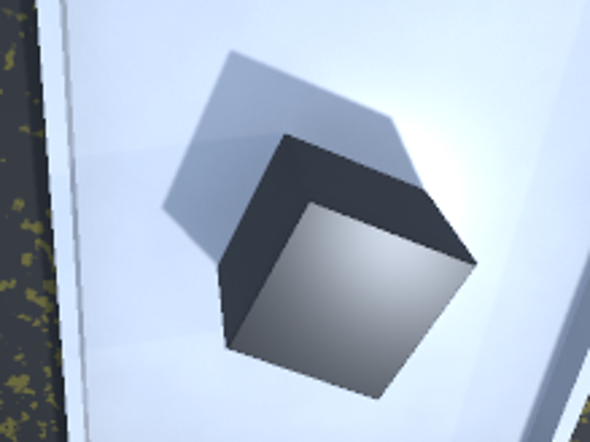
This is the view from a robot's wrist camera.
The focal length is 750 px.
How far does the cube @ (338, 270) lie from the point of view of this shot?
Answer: 19.2 cm.
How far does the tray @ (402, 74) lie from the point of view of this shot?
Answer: 22.2 cm.
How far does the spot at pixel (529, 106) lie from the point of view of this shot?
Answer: 23.2 cm.
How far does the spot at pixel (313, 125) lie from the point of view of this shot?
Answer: 22.4 cm.
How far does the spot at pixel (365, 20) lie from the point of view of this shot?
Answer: 21.4 cm.
